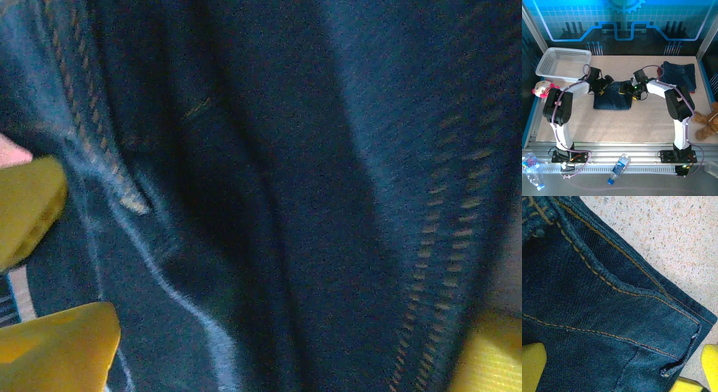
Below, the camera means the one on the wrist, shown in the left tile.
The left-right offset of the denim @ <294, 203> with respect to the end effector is 0.9 centimetres right.
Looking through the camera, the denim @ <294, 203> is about 10.2 centimetres away.
